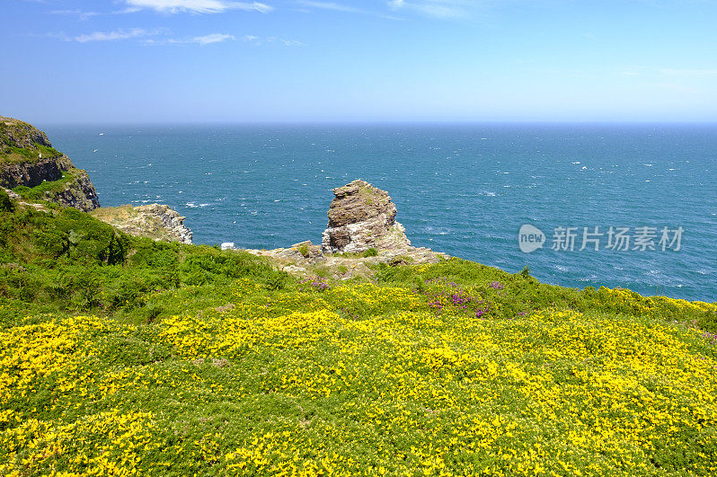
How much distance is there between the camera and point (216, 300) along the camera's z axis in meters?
22.9

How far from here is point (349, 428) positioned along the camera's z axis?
499 inches

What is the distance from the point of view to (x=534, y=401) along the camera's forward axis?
48.3 feet

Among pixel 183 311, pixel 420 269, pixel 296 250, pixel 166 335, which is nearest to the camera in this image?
pixel 166 335

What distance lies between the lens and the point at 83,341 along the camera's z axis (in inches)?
601

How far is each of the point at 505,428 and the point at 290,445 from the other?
7160 mm

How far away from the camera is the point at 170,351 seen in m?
16.3

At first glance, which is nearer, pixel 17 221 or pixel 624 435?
pixel 624 435

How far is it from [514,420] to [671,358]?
1137cm

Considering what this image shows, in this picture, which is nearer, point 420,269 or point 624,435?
point 624,435

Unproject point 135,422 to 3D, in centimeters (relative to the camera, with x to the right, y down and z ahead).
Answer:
(-679, 561, 1144)

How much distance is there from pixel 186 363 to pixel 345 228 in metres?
34.7

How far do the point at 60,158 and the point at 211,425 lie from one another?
72968 mm

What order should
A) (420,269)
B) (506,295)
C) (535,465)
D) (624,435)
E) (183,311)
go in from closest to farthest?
(535,465)
(624,435)
(183,311)
(506,295)
(420,269)

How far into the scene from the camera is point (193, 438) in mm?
11208

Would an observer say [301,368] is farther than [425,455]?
Yes

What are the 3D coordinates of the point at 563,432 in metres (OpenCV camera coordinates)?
(7.25, 6.86, 13.28)

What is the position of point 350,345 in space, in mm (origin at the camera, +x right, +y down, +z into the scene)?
(-356, 5031, 17669)

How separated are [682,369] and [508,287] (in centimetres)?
1027

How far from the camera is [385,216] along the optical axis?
5016 centimetres

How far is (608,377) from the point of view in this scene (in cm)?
1623

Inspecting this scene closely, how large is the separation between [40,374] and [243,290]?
491 inches

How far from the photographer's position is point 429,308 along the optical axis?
2403 centimetres
